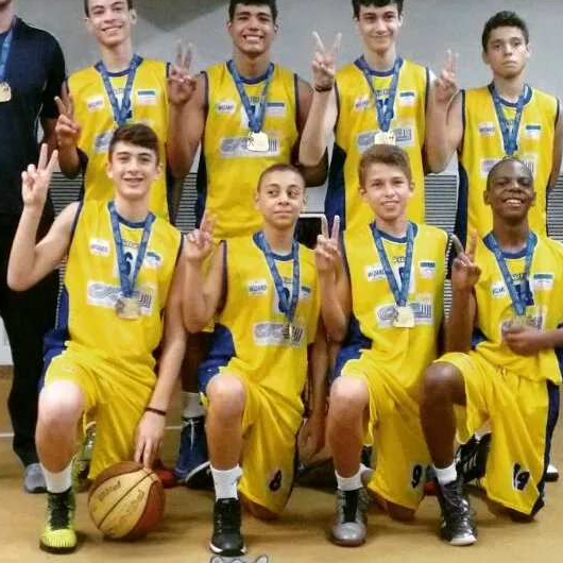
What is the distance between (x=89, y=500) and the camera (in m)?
3.00

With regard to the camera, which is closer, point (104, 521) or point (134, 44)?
point (104, 521)

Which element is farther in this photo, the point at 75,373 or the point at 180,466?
the point at 180,466

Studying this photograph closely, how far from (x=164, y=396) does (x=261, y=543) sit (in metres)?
0.59

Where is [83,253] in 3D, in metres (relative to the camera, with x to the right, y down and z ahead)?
(-0.72, -0.10, 3.28)

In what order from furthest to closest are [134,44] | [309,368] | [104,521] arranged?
[134,44], [309,368], [104,521]

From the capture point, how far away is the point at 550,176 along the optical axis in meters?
4.23

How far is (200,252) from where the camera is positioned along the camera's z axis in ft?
9.93

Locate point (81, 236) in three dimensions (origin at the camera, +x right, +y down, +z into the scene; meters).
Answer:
(-0.73, -0.16, 3.30)

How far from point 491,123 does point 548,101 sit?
31cm

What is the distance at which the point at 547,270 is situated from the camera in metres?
3.40

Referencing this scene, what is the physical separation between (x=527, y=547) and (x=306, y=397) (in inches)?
39.9

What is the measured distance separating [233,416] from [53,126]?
161 centimetres

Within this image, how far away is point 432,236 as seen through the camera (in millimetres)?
3441

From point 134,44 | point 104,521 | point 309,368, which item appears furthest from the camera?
point 134,44

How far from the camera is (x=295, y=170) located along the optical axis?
3.30m

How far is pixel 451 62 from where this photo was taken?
3.74m

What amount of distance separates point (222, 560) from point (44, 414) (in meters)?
0.86

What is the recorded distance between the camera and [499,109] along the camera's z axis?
13.5ft

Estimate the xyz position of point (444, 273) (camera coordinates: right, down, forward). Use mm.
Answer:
(609, -30, 3420)

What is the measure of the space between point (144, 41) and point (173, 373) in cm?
349

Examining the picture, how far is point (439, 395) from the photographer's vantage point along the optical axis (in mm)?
3111
